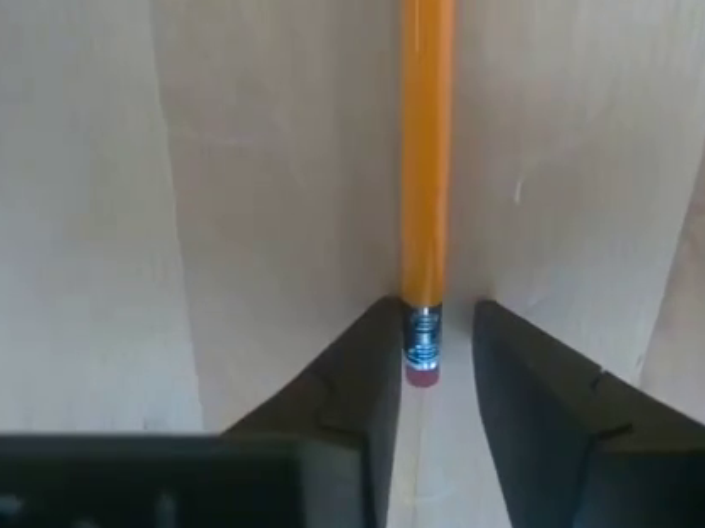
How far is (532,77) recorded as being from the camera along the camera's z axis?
84 mm

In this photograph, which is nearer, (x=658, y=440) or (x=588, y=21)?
(x=658, y=440)

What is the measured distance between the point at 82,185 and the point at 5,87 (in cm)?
1.8

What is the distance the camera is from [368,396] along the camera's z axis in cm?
7.1

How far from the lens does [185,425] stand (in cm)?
11.8

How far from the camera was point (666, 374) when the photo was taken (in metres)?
0.112

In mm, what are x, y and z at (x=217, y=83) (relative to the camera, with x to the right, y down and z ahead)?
(-21, -28, 85)

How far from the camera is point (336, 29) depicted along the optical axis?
8.1 centimetres

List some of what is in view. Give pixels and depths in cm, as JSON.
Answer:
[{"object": "wood table", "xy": [48, 197], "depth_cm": 9.4}, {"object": "orange pencil", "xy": [427, 129], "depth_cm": 8.5}]

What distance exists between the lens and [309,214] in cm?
9.5

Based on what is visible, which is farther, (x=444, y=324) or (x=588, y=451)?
(x=444, y=324)

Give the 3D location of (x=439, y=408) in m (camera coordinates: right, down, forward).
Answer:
(0.019, 0.031, 0.116)

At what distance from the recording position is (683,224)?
0.096 m

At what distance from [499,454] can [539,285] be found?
0.106ft

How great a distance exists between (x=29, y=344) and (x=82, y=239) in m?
0.026

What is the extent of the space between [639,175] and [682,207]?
0.036 ft

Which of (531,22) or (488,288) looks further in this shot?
(488,288)

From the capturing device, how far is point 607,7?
0.079 m
